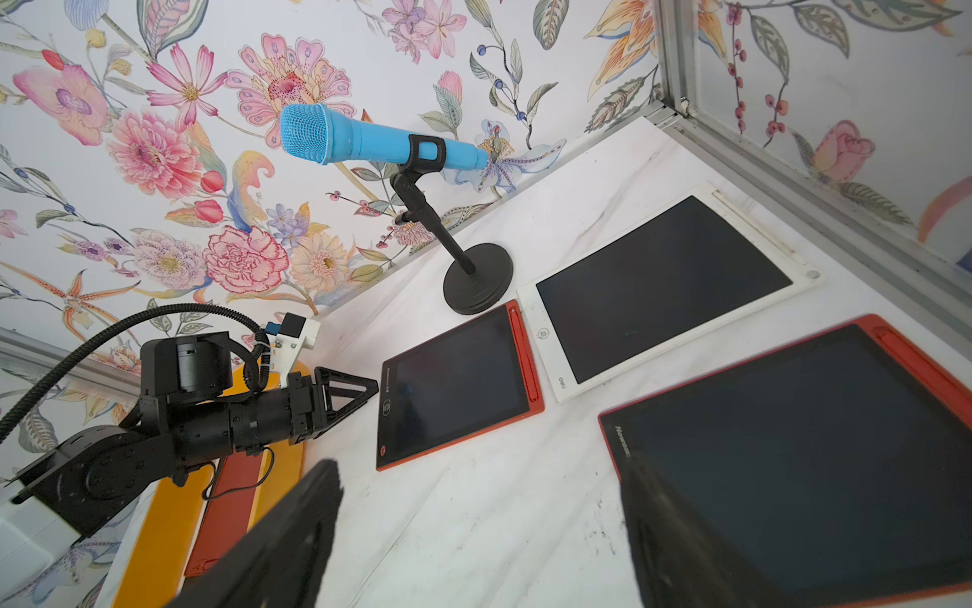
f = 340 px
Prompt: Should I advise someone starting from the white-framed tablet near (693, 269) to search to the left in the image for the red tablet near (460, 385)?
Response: Yes.

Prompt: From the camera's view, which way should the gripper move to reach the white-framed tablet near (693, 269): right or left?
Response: Right.

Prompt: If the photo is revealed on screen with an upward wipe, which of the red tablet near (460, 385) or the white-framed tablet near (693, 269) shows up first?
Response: The red tablet.

